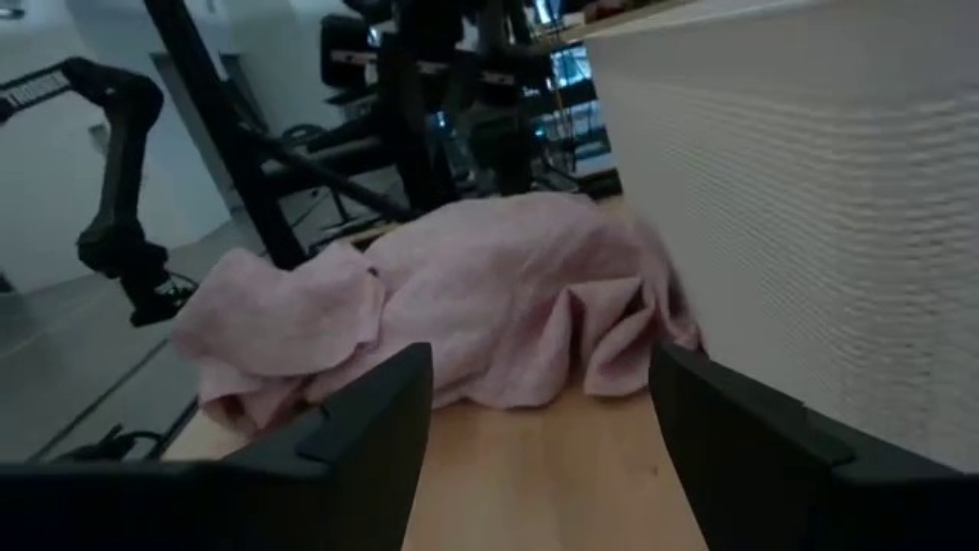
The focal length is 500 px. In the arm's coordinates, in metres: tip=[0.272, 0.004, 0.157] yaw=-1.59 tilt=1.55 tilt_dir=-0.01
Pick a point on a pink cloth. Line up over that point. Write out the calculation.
Pink cloth: pixel (458, 306)
Going straight down, the gripper lands: below the picture
Gap right in the picture ≈ -0.063 m
Gap up in the picture ≈ 0.242 m
Picture right, in the arm's axes = (cos(yaw), sin(yaw)) = (cos(-1.59), sin(-1.59)) = (-0.019, -1.000)
Picture up, in the arm's axes = (-sin(yaw), cos(yaw)) = (1.000, -0.019)
Move = gap right × picture right + gap up × picture up = -0.063 × (-0.019, -1.000) + 0.242 × (1.000, -0.019) = (0.243, 0.058) m
Target = tip + move = (0.272, 0.004) + (0.243, 0.058) = (0.515, 0.062) m
Distance to move = √(0.243² + 0.058²) = 0.250 m
Lined up already (within 0.02 m)? 0.250 ≥ 0.02, so no
